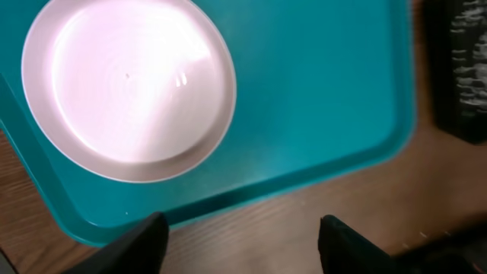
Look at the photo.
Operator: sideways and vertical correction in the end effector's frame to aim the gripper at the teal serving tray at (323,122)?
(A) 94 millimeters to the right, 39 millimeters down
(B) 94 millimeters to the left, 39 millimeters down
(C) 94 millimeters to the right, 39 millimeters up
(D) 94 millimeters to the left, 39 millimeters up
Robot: A
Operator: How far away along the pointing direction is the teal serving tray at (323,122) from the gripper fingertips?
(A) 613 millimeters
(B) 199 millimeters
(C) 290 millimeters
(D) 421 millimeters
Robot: B
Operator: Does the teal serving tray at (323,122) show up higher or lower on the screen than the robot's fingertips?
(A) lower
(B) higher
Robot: B
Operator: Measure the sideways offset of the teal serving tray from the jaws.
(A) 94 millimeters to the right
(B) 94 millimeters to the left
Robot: A
